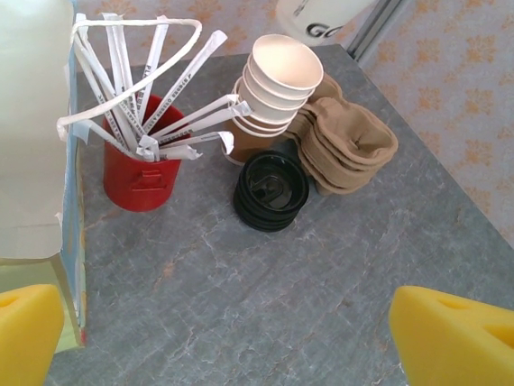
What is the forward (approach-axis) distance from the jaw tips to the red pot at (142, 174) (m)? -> 0.264
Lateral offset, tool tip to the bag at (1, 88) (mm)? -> left by 198
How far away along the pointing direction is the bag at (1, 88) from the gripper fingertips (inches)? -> 9.3
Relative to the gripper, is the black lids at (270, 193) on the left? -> no
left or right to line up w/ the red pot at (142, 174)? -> left
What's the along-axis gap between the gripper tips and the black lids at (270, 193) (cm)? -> 33.3
